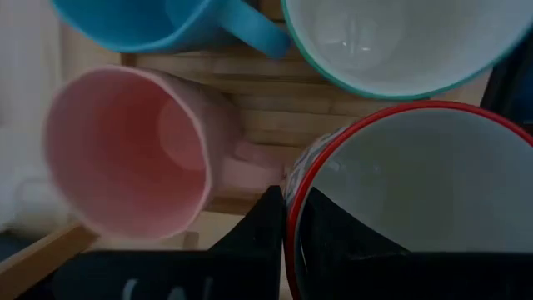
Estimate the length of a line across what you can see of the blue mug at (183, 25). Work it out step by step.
True size ≈ 9.5 cm
Endpoints: (67, 21), (280, 29)
Size in pixels = sqrt((280 - 67)^2 + (29 - 21)^2) = 213 px
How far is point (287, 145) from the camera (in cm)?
21.9
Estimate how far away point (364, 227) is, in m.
0.070
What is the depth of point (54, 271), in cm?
16.7
